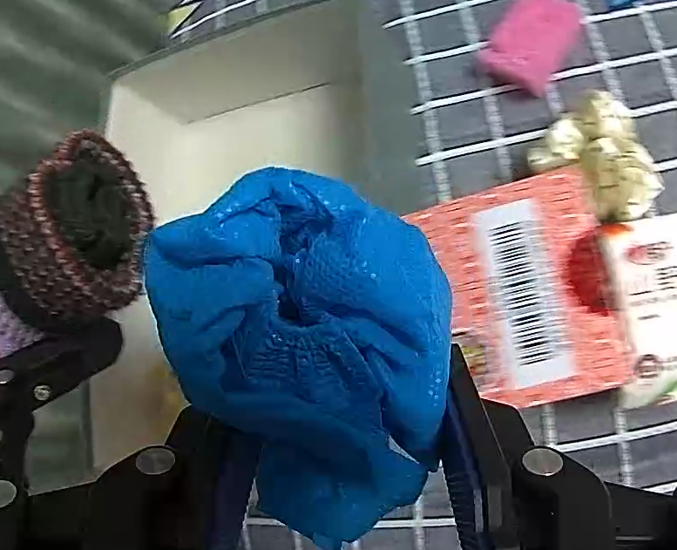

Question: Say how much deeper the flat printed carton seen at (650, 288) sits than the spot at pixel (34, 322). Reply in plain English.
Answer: Seen from the camera, the flat printed carton seen at (650, 288) lies further off than the spot at pixel (34, 322) by about 3.4 inches.

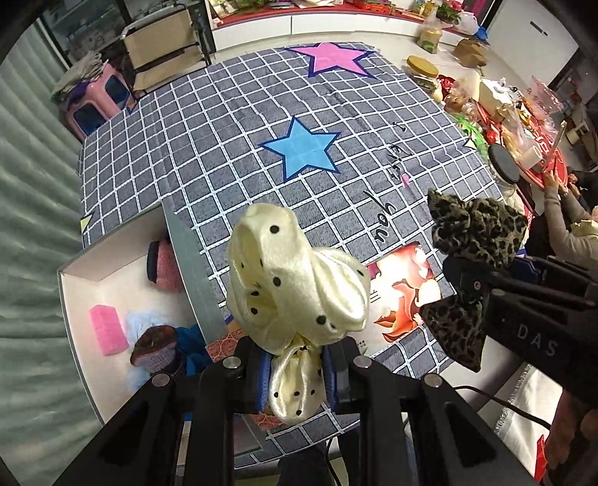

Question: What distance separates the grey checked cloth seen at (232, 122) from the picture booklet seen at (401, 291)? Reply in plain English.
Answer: The grey checked cloth seen at (232, 122) and the picture booklet seen at (401, 291) sit about 14.7 inches from each other.

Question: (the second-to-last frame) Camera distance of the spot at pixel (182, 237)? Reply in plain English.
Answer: Measured from the camera, the spot at pixel (182, 237) is 3.5 inches away.

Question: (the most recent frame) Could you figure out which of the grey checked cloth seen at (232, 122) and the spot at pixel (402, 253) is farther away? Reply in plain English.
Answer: Depth comparison of the grey checked cloth seen at (232, 122) and the spot at pixel (402, 253): the farther is the grey checked cloth seen at (232, 122).

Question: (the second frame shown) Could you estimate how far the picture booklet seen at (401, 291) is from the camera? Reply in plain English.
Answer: The distance between the lens and the picture booklet seen at (401, 291) is 9.4 inches.

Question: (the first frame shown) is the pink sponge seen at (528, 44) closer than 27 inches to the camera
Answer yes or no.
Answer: yes

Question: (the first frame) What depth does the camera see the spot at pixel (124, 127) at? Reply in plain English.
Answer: The range from the camera to the spot at pixel (124, 127) is 14.2 inches.

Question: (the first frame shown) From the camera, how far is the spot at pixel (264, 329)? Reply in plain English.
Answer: From where the picture was taken, the spot at pixel (264, 329) is about 3.4 inches away.

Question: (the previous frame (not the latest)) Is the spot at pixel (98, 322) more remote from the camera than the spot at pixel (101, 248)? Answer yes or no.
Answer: yes

